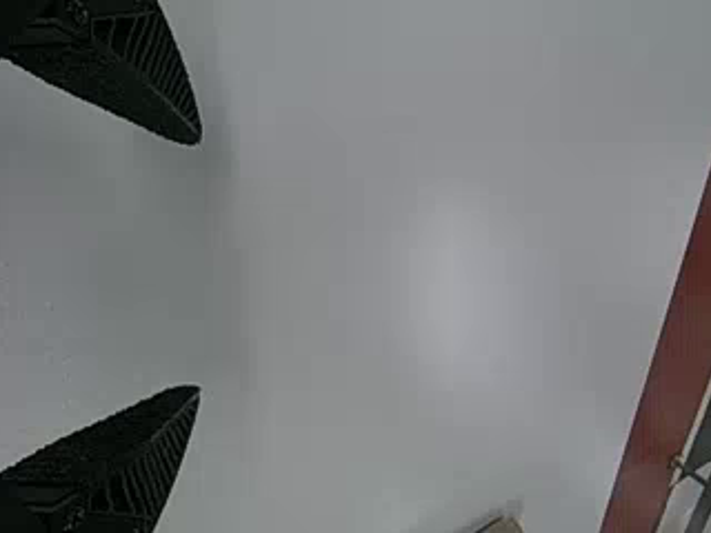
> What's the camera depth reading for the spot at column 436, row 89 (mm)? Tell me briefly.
Looks like 255 millimeters.
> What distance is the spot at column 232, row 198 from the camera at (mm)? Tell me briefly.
About 230 millimeters.
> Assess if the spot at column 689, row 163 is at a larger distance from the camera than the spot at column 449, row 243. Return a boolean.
True
